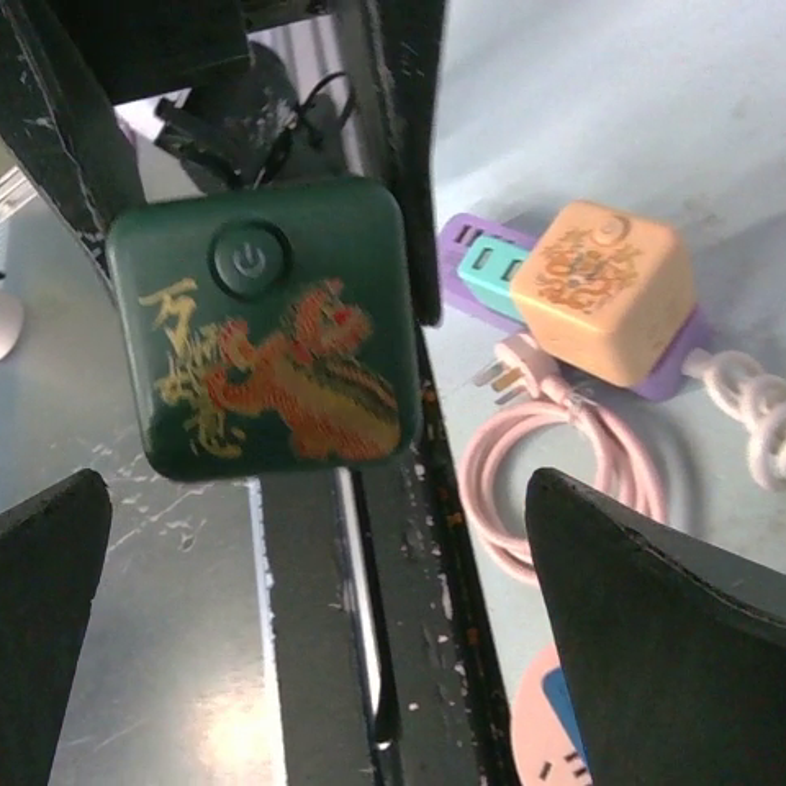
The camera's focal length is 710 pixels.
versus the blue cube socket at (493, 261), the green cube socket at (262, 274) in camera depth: closer
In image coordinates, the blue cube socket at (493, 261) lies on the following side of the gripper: right.
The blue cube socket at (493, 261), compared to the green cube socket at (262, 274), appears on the right side in the image.
